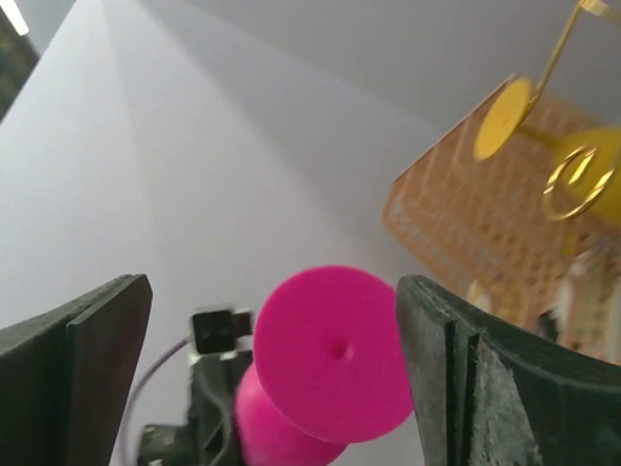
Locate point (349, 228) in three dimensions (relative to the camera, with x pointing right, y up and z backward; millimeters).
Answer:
(73, 8, -897)

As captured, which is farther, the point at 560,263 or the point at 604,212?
the point at 560,263

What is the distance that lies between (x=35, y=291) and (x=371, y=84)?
0.711 metres

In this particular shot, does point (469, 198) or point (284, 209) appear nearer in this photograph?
point (469, 198)

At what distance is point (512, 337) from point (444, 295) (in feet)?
0.095

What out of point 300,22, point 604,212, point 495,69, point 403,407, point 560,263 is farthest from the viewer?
point 300,22

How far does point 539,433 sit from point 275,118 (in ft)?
2.892

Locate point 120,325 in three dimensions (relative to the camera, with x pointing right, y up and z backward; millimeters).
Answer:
(-50, -24, -124)

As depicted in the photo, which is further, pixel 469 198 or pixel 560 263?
pixel 469 198

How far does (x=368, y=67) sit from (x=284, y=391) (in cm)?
79.6

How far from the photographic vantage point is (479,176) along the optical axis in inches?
23.91

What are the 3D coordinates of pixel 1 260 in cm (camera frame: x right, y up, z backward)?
(-51.6, -4.6, -77.5)

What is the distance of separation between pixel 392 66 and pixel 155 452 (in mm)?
719

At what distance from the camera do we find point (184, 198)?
0.850 metres

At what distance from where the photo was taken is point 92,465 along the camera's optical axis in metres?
0.107

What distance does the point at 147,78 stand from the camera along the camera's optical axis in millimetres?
876

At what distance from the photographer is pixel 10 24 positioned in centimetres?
242.6

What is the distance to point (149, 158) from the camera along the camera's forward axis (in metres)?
0.851

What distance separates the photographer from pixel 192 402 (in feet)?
1.292

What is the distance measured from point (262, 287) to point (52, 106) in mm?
498

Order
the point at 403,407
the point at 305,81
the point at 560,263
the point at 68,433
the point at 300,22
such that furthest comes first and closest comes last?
the point at 305,81 → the point at 300,22 → the point at 560,263 → the point at 403,407 → the point at 68,433

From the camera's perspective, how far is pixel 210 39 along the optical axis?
0.911m

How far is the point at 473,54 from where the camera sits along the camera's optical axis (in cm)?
75.3
